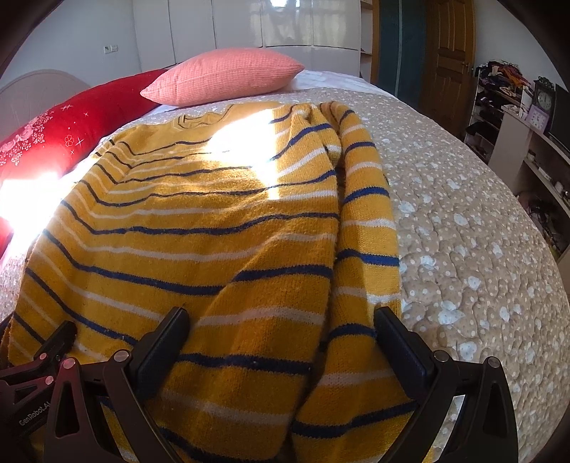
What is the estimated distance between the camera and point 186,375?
0.289 feet

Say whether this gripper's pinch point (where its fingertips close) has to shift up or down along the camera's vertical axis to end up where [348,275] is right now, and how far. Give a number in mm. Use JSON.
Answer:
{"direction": "up", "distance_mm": 22}

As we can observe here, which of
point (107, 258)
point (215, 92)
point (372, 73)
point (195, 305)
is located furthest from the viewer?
point (372, 73)

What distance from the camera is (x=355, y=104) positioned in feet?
1.331

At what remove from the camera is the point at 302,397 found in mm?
81

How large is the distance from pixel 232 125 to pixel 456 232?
1.018 feet

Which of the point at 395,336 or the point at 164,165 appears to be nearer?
the point at 395,336

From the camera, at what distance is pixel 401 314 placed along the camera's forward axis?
0.345ft

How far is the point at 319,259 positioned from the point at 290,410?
7.5cm

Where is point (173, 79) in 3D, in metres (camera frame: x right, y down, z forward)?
(-0.304, -0.477, 0.440)

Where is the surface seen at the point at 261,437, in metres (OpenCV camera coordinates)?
(-0.008, 0.078, 0.066)

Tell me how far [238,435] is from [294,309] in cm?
6.3

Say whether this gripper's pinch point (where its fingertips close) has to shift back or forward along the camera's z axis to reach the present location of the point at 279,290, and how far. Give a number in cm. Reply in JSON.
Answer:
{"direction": "back", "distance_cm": 2.6}

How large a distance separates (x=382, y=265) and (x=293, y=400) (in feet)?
0.276

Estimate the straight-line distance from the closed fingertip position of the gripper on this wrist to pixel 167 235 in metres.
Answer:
0.106

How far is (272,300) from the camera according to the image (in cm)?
10.1

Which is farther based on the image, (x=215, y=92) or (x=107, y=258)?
(x=215, y=92)

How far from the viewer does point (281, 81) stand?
49.0cm

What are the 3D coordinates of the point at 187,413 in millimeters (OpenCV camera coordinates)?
(-43, 77, 75)

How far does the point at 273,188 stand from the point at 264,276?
92mm

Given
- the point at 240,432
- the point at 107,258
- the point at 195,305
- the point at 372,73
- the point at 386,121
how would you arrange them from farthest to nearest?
the point at 372,73, the point at 386,121, the point at 107,258, the point at 195,305, the point at 240,432

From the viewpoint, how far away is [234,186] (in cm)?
19.4

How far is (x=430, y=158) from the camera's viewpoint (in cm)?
22.9

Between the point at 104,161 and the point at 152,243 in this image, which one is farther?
the point at 104,161

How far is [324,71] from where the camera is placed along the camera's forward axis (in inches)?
38.47

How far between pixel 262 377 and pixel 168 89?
703 mm

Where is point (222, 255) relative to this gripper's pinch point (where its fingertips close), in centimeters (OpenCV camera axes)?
(-3.9, -3.1, 1.4)
